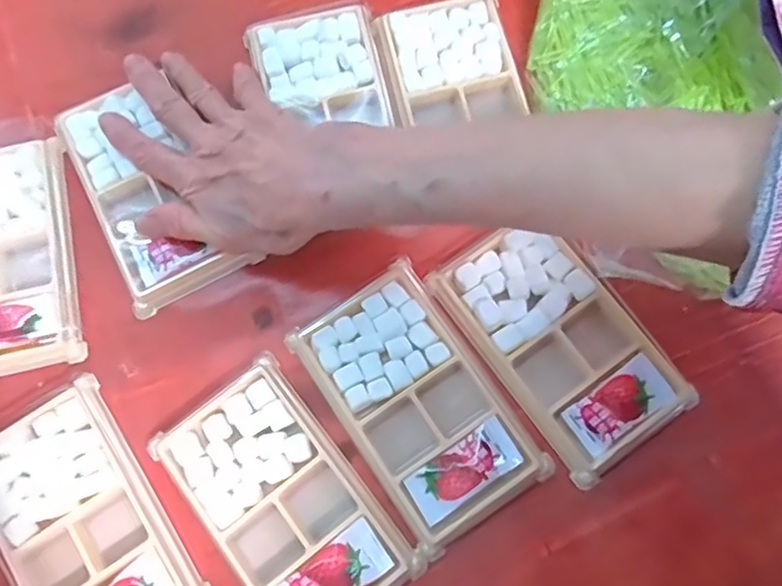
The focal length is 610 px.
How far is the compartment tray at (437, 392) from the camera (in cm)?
32.0
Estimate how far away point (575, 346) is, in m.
0.318
